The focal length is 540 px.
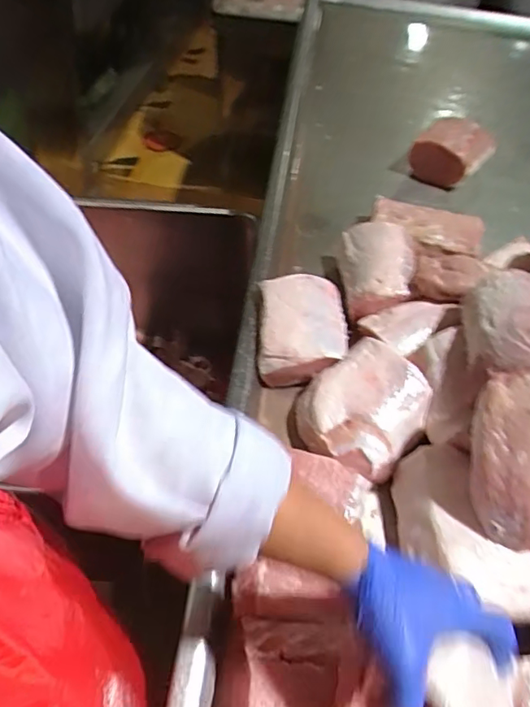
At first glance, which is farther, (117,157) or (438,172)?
(117,157)

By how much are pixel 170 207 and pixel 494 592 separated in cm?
103.9

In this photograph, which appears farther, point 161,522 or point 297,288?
point 297,288

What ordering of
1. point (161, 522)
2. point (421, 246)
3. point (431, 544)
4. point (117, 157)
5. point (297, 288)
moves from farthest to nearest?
point (117, 157) → point (421, 246) → point (297, 288) → point (431, 544) → point (161, 522)

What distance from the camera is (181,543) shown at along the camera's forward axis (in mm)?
357

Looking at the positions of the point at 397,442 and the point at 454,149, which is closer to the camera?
the point at 397,442

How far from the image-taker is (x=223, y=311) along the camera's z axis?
155.0 cm

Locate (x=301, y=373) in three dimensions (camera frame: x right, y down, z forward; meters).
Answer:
(0.049, 0.026, 0.713)

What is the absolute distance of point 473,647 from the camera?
42.0 centimetres

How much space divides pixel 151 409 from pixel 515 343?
44.4cm

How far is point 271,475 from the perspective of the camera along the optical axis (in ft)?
1.226

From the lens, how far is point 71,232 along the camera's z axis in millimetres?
284

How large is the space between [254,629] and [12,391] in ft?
1.263

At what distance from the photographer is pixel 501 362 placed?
0.611 metres

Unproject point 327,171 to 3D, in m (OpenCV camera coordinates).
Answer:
(0.156, -0.459, 1.358)

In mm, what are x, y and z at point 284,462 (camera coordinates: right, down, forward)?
(14, 78, 386)

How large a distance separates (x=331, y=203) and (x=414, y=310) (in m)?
0.778

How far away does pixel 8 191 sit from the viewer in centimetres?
27.4

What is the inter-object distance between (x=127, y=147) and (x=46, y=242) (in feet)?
8.309

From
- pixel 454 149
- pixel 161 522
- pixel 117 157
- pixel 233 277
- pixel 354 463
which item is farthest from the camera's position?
pixel 117 157

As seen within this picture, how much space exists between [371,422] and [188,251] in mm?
862

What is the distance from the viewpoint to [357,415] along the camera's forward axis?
2.113 ft

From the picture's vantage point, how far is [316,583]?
1.707 feet
